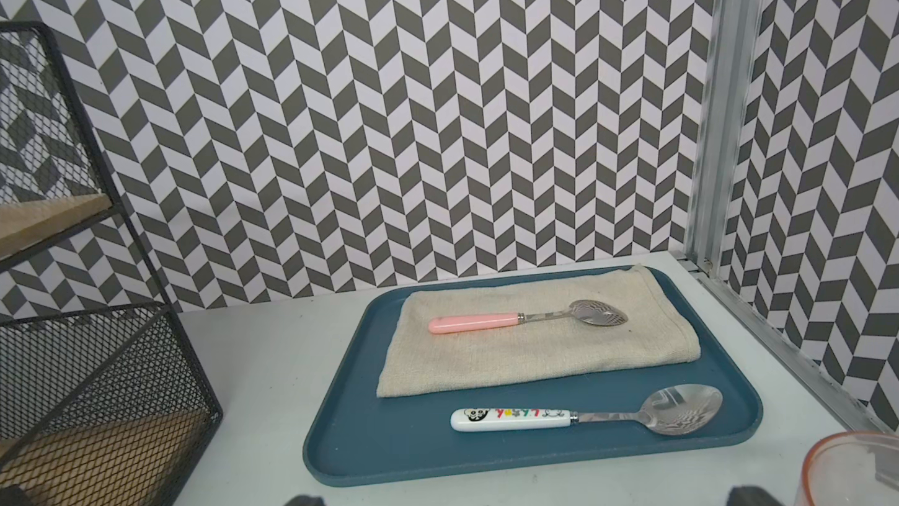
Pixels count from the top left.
### In top-left-origin pixel coordinates, is the y of the pink-handled spoon seen at (473, 323) minus the y of the white-handled spoon seen at (510, 419) positive or negative?
Options: positive | negative
negative

### If y grows downward from the top of the photo, does the white-handled spoon seen at (510, 419) have a smaller y than the pink-handled spoon seen at (473, 323)?
Options: no | yes
no

